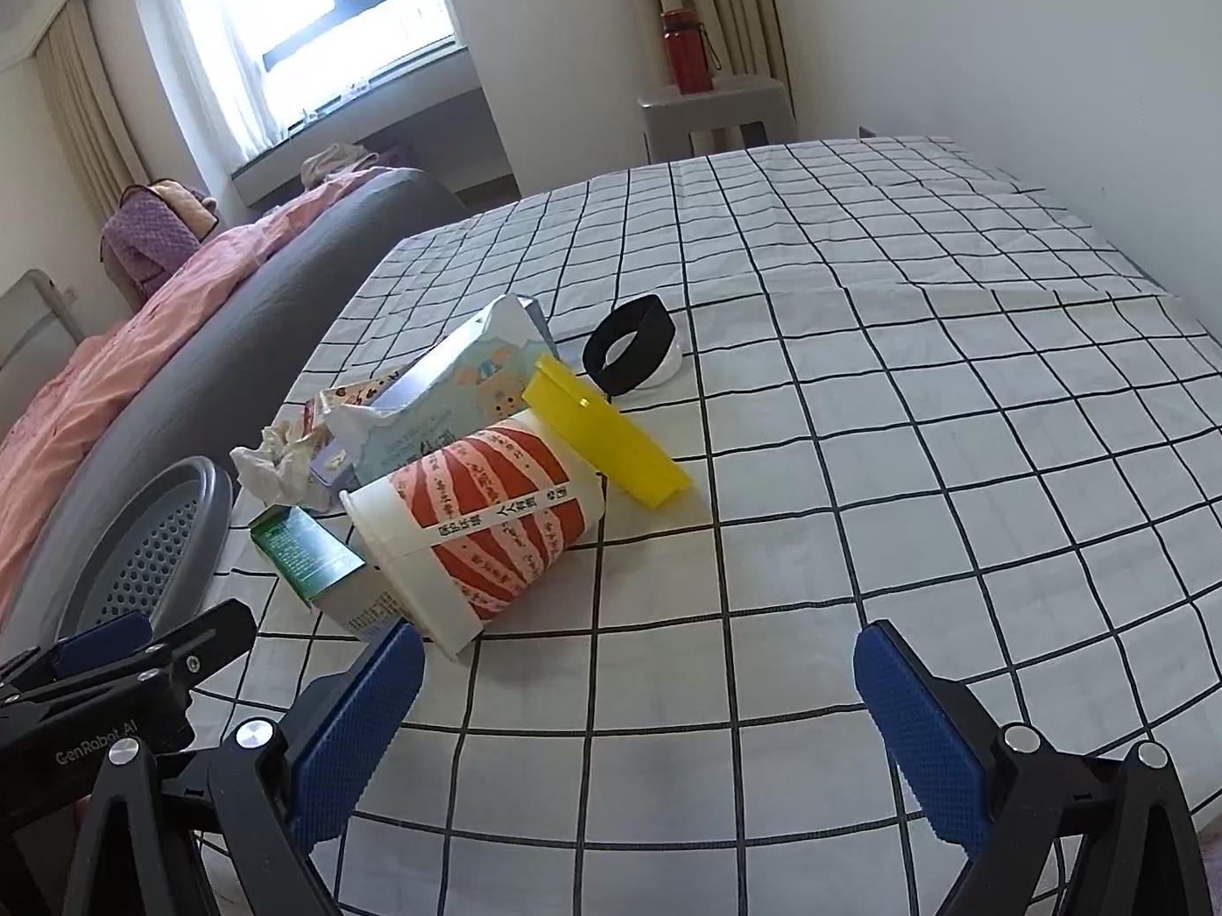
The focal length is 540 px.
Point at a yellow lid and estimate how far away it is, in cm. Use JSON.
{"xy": [568, 402], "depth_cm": 18.1}
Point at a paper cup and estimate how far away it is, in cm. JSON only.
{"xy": [462, 528], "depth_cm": 16.3}
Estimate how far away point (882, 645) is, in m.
0.09
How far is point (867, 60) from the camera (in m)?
0.81
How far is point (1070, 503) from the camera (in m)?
0.17
